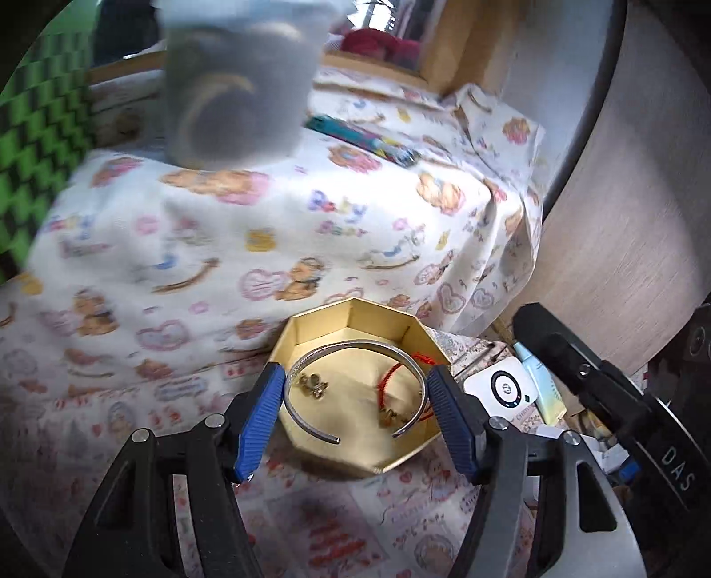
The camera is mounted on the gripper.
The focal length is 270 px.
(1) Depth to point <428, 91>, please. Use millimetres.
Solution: 242 mm.
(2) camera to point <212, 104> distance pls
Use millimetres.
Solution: 81 mm.
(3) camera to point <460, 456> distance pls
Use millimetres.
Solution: 68 mm.
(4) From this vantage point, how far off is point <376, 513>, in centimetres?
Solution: 14.0 cm.
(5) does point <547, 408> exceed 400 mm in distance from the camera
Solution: No.
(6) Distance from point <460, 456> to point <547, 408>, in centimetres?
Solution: 26.1 cm.
